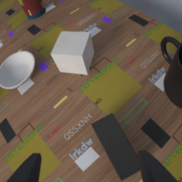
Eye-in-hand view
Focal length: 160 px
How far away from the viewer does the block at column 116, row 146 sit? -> 193 millimetres
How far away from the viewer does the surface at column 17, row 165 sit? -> 230 millimetres
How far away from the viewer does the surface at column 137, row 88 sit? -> 264 millimetres
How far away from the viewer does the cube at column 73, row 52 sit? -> 248 millimetres
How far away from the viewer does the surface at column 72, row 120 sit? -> 254 millimetres
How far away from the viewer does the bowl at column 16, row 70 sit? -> 317 millimetres
